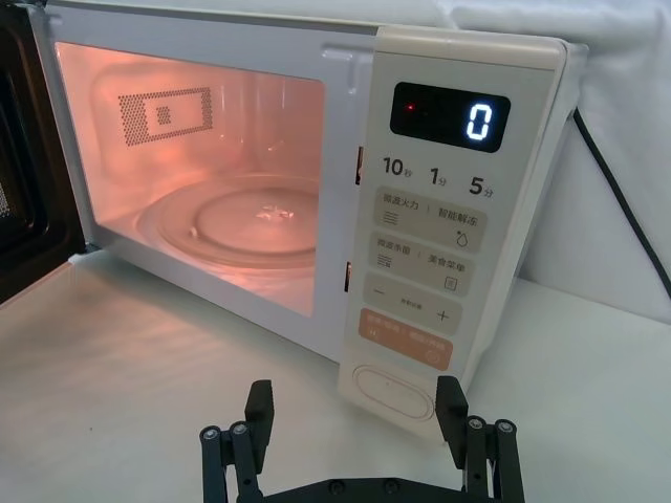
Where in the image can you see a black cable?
[617,189]

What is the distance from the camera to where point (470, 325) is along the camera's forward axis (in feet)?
0.732

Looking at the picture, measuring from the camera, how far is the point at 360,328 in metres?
0.264

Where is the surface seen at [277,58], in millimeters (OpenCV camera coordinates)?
(-33, -107, 219)

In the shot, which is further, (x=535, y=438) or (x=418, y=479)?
(x=535, y=438)

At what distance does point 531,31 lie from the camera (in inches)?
15.68

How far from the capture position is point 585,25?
37.9 cm

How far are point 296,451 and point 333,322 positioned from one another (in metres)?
0.092

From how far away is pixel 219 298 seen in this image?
0.382 m

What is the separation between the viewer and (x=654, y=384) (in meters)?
0.364

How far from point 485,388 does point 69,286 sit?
1.376 ft

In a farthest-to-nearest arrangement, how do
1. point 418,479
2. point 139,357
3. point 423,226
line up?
1. point 139,357
2. point 418,479
3. point 423,226

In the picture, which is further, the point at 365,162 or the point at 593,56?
the point at 593,56

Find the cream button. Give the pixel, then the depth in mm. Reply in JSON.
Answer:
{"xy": [394, 390], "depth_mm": 270}

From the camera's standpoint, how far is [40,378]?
0.318m

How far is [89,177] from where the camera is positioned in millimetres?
432

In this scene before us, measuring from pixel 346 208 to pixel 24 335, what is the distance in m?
0.320

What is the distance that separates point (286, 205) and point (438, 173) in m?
0.338

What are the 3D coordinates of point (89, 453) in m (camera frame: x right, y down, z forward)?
(-0.163, 0.128, 0.267)

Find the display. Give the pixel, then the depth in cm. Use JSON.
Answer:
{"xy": [451, 118], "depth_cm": 18.6}
